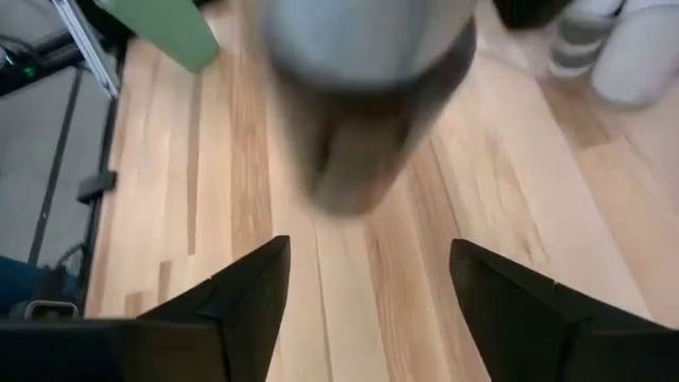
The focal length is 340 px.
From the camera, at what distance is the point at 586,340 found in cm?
5.5

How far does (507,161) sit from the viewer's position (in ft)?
0.927

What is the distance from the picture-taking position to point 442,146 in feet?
1.004

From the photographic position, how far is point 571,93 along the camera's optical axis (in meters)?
0.285

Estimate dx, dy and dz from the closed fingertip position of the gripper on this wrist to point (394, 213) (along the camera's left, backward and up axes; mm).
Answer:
(-36, -189, 0)

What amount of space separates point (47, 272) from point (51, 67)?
40.6 cm

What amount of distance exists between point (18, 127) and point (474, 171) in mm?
2919

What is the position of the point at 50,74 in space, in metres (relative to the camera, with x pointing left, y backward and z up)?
(0.498, -0.586, 0.202)

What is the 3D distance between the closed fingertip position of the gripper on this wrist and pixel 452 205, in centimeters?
19.4

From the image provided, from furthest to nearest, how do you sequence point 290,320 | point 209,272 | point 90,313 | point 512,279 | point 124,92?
point 124,92 → point 90,313 → point 209,272 → point 290,320 → point 512,279

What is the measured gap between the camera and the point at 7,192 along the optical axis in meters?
1.958

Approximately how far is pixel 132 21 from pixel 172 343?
43.9 centimetres

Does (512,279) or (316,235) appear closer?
(512,279)

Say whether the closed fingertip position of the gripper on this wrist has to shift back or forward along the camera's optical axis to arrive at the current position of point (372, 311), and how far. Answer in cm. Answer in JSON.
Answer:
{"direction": "forward", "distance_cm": 16.5}

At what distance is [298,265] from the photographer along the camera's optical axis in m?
0.309

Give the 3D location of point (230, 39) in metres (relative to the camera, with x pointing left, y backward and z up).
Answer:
(0.148, -0.462, 0.206)

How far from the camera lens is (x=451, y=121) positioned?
0.312 m

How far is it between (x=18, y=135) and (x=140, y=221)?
8.404ft

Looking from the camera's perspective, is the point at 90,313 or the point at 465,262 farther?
the point at 90,313

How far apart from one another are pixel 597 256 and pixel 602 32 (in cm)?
15.7

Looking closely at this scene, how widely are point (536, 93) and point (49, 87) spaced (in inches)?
114.63

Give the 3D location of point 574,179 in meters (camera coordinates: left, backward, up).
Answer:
(-0.179, -0.261, 0.010)

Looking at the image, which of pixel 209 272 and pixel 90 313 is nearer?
pixel 209 272

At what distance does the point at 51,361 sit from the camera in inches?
1.42

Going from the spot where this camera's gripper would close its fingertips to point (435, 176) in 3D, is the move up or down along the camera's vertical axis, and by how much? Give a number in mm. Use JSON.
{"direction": "up", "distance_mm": 32}

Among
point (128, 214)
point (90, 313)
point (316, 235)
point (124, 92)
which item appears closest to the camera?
point (316, 235)

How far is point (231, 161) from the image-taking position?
38.1 cm
